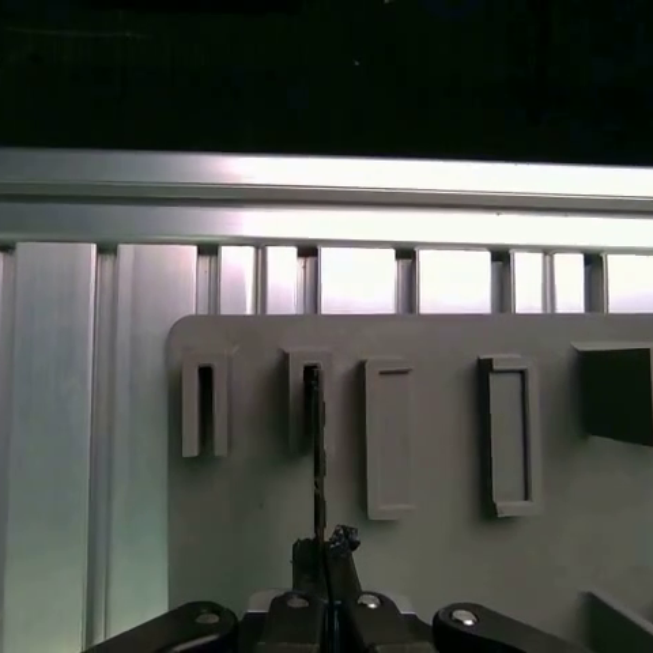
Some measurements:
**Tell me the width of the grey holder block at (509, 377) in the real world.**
Around 0.8 inches

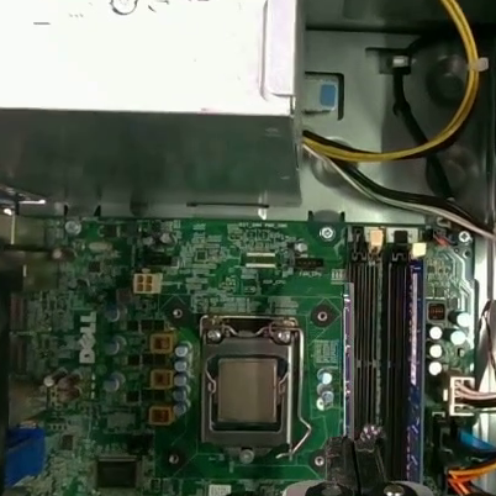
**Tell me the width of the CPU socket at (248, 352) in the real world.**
Around 1.8 inches

